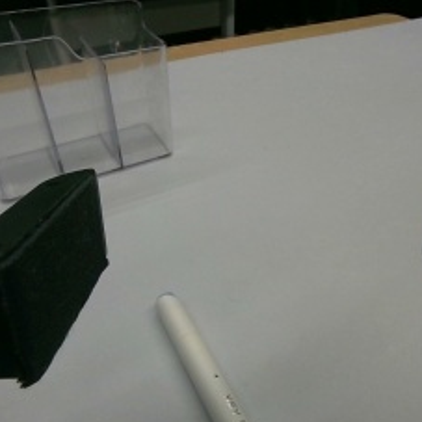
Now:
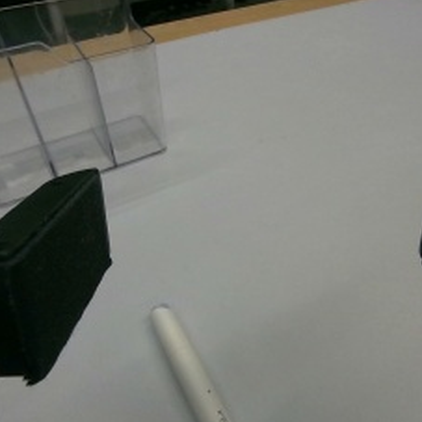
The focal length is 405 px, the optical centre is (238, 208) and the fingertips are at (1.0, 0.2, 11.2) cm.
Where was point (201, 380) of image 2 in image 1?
[208, 365]
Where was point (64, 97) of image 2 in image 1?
[78, 105]
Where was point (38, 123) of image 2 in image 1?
[49, 124]
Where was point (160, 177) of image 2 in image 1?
[165, 179]
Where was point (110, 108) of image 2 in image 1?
[120, 113]
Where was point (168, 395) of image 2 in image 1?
[174, 381]
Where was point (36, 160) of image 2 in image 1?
[45, 160]
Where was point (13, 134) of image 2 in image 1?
[25, 133]
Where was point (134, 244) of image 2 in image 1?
[139, 239]
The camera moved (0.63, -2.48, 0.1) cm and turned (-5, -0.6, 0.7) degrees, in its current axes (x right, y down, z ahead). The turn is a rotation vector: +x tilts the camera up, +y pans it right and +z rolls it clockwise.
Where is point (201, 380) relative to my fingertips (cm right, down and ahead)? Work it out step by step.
Same point in image 1: (208, 365)
Lens distortion: small
Corrected for the turn = (208, 365) rotated by (5, 0.6, -0.7) degrees = (215, 326)
Shift in y = 326 − 380 = -54 px
Pixels from centre = 326 − 208 = 118 px
Depth = (focal length × move down − pixels from centre × move ahead) ÷ shift = (405 × (-2.48) − 118 × 0.1) ÷ (-54) = (-1004.4 − 11.8) ÷ (-54) = -1016.2 ÷ (-54) = 18.8 cm
Right of the camera = (x − centre x) × depth ÷ focal length = (201 − 238) × 18.8 ÷ 405 = -1.7 cm
Down from the camera = (y − centre y) × depth ÷ focal length = (380 − 208) × 18.8 ÷ 405 = 8.0 cm
From the fingertips = (right, down, depth) − fingertips = (-1.7, 8.0, 18.8) − (1.0, 0.2, 11.2) = (-2.7, 7.8, 7.6) cm
Would closing now pinch that exact spot? no
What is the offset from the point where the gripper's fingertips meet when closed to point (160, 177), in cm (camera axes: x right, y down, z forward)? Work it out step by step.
Same point in image 1: (165, 179)
Lens distortion: small
Corrected for the turn = (165, 179) rotated by (5, 0.6, -0.7) degrees = (168, 144)
Shift in y = 144 − 177 = -33 px
Pixels from centre = 144 − 208 = -64 px
Depth = (focal length × move down − pixels from centre × move ahead) ÷ shift = (405 × (-2.48) − (-64) × 0.1) ÷ (-33) = (-1004.4 − (-6.4)) ÷ (-33) = -998 ÷ (-33) = 30.2 cm
Right of the camera = (x − centre x) × depth ÷ focal length = (160 − 238) × 30.2 ÷ 405 = -5.8 cm
Down from the camera = (y − centre y) × depth ÷ focal length = (177 − 208) × 30.2 ÷ 405 = -2.3 cm
From the fingertips = (right, down, depth) − fingertips = (-5.8, -2.3, 30.2) − (1.0, 0.2, 11.2) = (-6.8, -2.5, 19.0) cm
Would closing now pinch that exact spot? no
